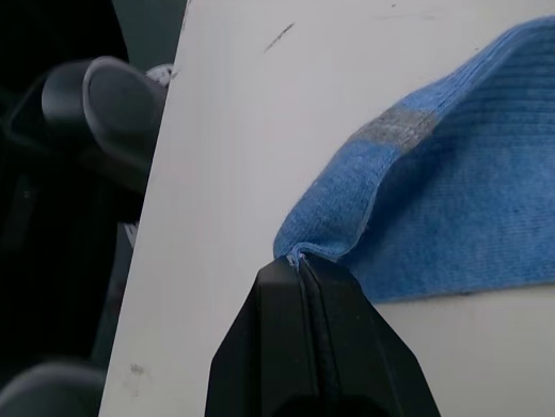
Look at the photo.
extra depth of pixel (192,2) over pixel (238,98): 0.025 m
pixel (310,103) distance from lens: 0.148 m
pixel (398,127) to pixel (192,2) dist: 0.124 m
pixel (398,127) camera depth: 0.103 m
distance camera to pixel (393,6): 0.160 m
